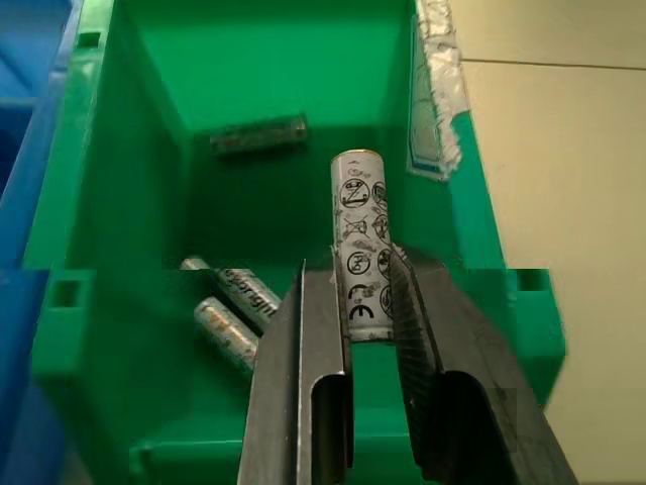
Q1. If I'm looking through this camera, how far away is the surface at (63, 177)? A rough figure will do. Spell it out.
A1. one hundred seventeen millimetres

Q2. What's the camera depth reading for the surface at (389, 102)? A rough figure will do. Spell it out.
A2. two hundred twenty-two millimetres

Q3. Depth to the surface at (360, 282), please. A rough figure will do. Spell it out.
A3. ninety-three millimetres

